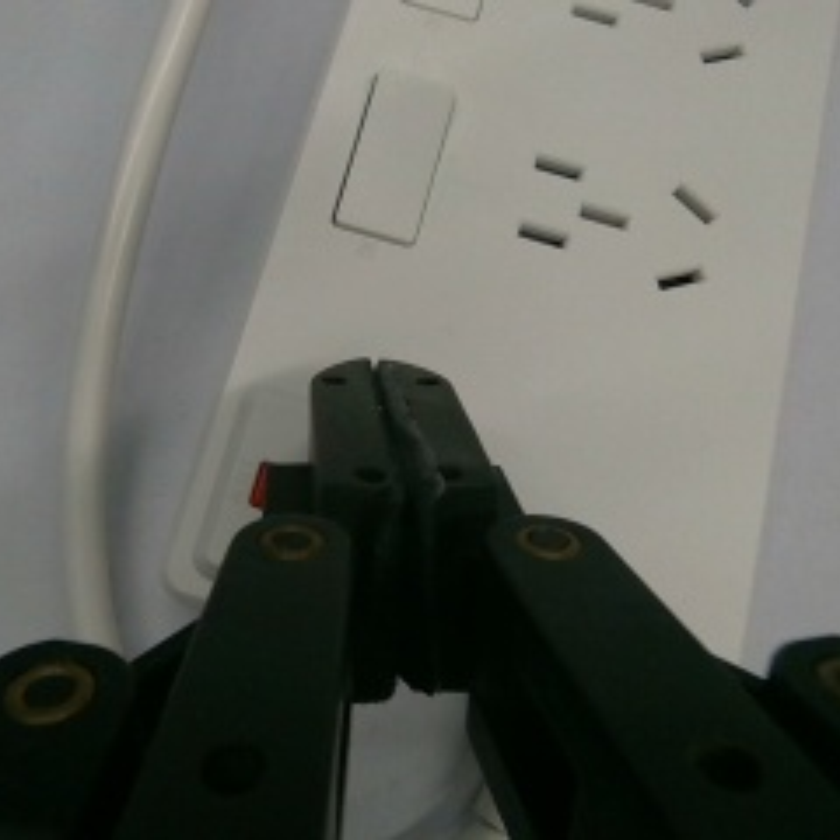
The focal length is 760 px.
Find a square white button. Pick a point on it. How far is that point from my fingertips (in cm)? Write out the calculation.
Where the fingertips would meet: pixel (391, 463), depth ≈ 11.2 cm
Square white button: pixel (393, 155), depth ≈ 12.4 cm
Forward = object depth - fingertip depth = 12.4 - 11.2 = 1.2 cm
Right of the fingertips ≈ 0.2 cm
Down from the fingertips ≈ -5.0 cm
Total distance = √(forward² + right² + down²) = √(1.2² + 0.2² + (-5.0)²) = 5.1 cm
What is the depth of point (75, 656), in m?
0.062
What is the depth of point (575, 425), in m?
0.116
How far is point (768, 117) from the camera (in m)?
0.130
